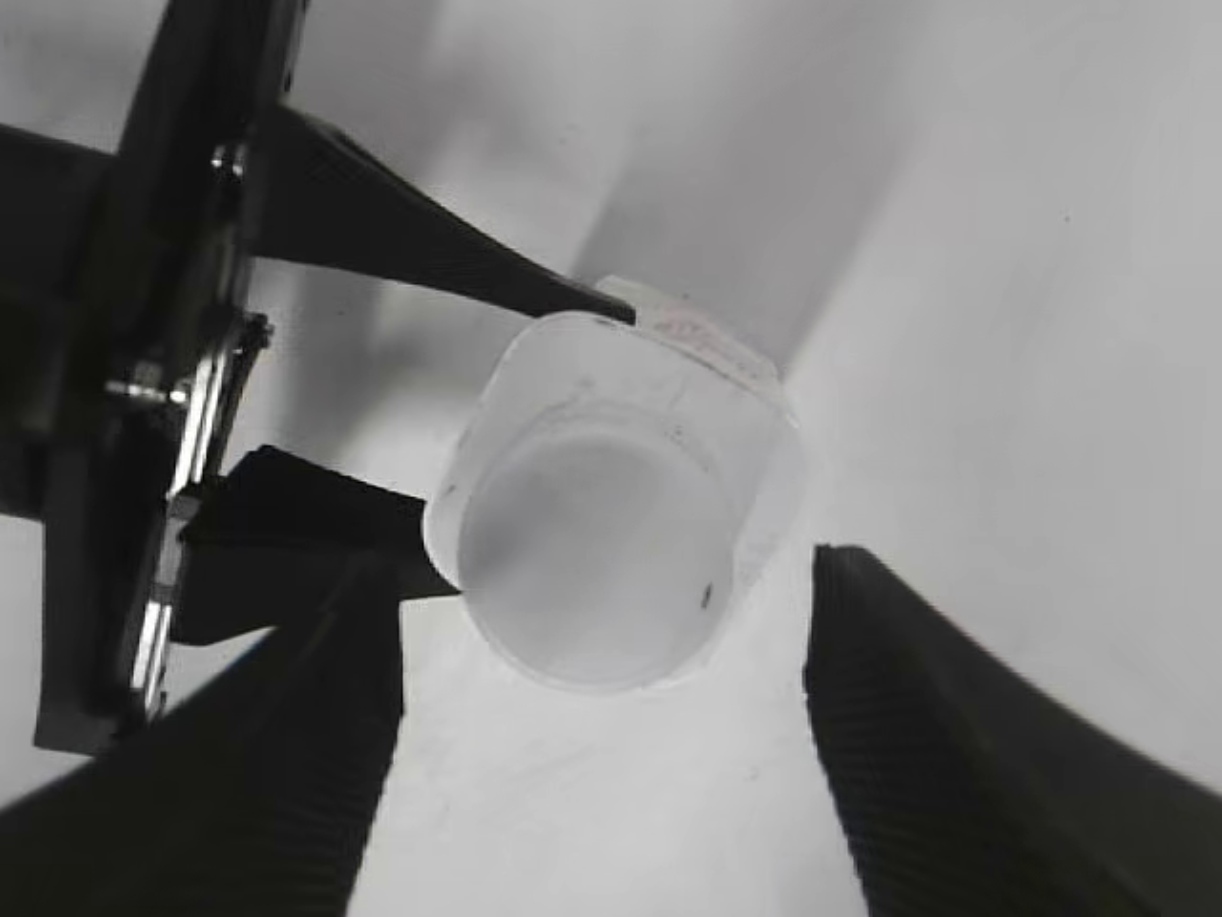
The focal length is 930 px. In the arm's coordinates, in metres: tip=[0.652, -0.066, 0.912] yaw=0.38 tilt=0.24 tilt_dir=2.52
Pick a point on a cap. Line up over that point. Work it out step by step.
Cap: pixel (590, 553)
Where the gripper would land: (614, 588)
Error right in the image: about -0.003 m
Error up in the image: about 0.006 m
Image right, in the arm's axes = (cos(yaw), sin(yaw)) = (cos(0.38), sin(0.38)) = (0.929, 0.371)
Image up, in the arm's axes = (-sin(yaw), cos(yaw)) = (-0.371, 0.929)
Move = error right * image right + error up * image up = -0.003 * (0.929, 0.371) + 0.006 * (-0.371, 0.929) = (-0.005, 0.004) m
New position = tip + move = (0.652, -0.066) + (-0.005, 0.004) = (0.647, -0.062) m
Length of the move = sqrt((-0.005)^2 + 0.004^2) = 0.006 m
Lined up already (within 0.02 m)? 0.006 < 0.02, so yes
